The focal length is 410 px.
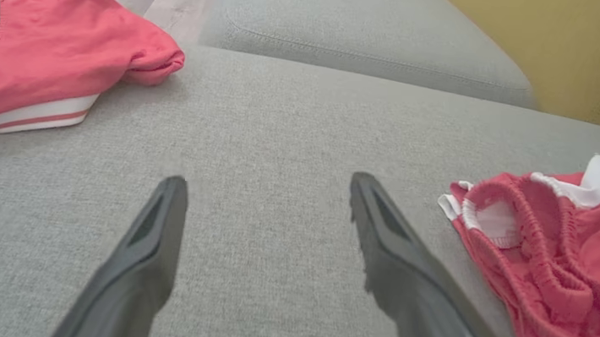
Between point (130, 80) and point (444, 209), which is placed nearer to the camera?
point (444, 209)

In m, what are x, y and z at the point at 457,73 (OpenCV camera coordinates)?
(0.246, -0.149, 0.661)

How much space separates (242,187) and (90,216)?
8.9 cm

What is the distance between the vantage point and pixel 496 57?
73.3cm

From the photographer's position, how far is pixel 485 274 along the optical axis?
0.24 metres

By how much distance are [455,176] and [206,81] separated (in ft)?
0.71

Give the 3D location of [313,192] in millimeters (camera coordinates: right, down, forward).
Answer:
(8, 15, 269)

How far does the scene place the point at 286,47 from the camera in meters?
0.60

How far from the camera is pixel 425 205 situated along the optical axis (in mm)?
285

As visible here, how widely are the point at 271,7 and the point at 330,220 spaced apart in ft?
1.61

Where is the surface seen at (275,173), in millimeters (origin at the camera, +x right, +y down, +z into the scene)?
(-16, 3, 275)

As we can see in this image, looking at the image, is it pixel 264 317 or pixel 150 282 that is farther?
pixel 264 317

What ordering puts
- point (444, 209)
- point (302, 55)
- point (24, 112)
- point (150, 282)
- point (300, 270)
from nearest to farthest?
1. point (150, 282)
2. point (300, 270)
3. point (24, 112)
4. point (444, 209)
5. point (302, 55)

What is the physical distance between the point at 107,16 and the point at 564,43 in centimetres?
72.9

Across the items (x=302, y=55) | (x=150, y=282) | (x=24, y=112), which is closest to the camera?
(x=150, y=282)

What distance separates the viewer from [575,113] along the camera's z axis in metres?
0.70

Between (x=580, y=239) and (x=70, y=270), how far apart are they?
10.65 inches

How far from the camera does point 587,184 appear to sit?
0.834ft

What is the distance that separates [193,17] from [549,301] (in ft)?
4.92

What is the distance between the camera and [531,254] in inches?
9.01

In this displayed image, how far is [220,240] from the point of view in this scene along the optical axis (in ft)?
0.73

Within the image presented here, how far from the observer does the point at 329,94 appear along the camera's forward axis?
391 mm

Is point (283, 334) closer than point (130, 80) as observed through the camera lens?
Yes
